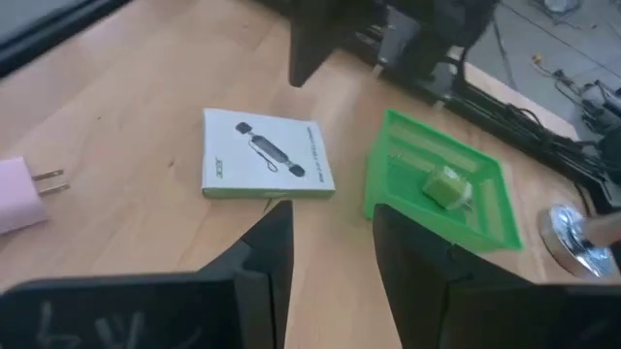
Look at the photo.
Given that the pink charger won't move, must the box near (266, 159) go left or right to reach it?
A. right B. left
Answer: B.
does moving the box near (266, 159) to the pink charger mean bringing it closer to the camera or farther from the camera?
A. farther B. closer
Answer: B.
